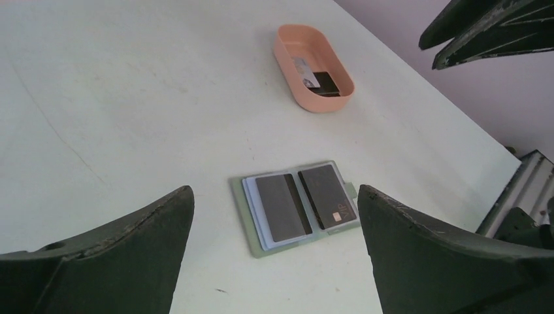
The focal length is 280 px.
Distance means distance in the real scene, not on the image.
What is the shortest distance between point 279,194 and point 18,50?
1.363ft

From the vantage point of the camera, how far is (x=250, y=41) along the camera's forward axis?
1.773 feet

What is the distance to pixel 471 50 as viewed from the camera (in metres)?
0.180

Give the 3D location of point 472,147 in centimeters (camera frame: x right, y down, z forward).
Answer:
(38.1, -2.1, 54.6)

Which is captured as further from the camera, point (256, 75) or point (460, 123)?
point (460, 123)

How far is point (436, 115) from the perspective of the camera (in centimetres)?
57.2

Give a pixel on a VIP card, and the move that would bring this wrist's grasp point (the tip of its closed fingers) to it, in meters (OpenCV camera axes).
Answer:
(328,197), offset (0.070, 0.035, 0.230)

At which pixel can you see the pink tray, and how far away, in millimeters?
(323, 105), 452 millimeters

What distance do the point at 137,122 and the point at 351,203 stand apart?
1.022 ft

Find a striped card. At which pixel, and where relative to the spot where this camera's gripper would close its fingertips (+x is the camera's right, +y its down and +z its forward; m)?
(282, 208), offset (0.007, 0.046, 0.207)

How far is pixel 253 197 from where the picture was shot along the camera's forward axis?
0.357 m

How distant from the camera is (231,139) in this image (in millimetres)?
404

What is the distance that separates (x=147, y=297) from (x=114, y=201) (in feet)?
0.855

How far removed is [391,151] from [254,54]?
0.302 meters

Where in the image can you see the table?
(130, 98)

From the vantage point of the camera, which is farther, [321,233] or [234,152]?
[234,152]

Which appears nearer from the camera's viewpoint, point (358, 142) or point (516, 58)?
point (358, 142)

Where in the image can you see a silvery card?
(302,65)

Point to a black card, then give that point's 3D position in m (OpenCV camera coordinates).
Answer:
(321,82), at (0.079, -0.138, 0.515)

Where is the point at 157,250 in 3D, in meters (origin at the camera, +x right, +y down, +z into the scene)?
(-0.045, 0.034, 0.103)

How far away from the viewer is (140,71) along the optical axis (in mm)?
428

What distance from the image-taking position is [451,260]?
0.069 meters

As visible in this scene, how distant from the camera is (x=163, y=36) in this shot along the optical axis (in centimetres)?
48.5
